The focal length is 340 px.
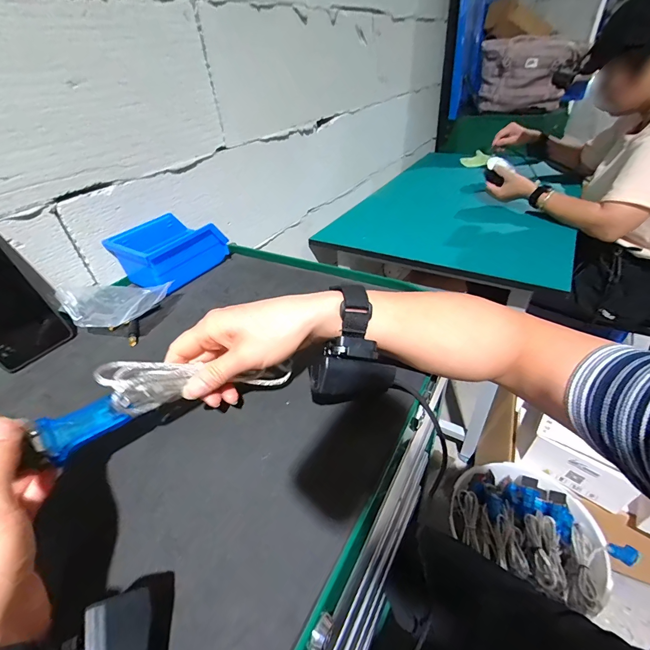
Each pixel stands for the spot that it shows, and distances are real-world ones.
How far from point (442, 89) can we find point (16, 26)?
1.631 m

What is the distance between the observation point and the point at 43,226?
42.5 cm

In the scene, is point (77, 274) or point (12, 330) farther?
point (77, 274)

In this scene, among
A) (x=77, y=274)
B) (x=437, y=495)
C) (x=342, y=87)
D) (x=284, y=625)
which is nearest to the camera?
(x=284, y=625)

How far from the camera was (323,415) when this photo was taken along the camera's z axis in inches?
11.95

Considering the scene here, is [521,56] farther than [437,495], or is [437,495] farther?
[521,56]

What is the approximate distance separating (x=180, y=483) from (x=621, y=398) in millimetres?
336

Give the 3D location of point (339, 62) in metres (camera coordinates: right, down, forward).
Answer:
(0.038, -0.668, 0.864)

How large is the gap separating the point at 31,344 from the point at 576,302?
1212mm

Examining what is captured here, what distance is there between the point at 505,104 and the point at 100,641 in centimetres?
193.9

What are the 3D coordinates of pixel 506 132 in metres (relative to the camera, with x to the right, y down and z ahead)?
(0.590, -0.628, 1.107)

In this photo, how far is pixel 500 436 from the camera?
98.0 centimetres

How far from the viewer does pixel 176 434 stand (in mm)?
305

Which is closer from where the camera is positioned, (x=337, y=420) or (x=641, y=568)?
(x=337, y=420)

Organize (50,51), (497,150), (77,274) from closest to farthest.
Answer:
1. (50,51)
2. (77,274)
3. (497,150)

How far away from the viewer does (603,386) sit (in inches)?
10.08

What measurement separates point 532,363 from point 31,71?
603mm

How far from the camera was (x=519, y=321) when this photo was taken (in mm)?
335

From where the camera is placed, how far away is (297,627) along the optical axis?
0.634 ft

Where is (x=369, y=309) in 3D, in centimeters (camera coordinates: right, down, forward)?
(3.8, -1.3, 28.7)

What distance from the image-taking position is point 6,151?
373 millimetres

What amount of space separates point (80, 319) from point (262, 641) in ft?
1.260

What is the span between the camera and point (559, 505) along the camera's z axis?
0.757 metres
